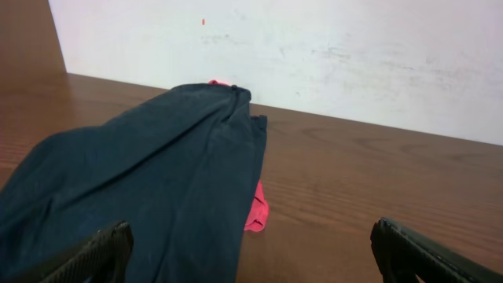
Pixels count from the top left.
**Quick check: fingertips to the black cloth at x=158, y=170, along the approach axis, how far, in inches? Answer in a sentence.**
Ignoring sideways offset, the black cloth is ahead of the fingertips along the gripper's pointing direction by 7.8 in.

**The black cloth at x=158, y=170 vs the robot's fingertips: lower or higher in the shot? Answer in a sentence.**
In the shot, the black cloth at x=158, y=170 appears higher than the robot's fingertips.

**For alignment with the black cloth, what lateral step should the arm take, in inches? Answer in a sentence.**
To line the gripper up with the black cloth, it needs to move 4.6 in left.

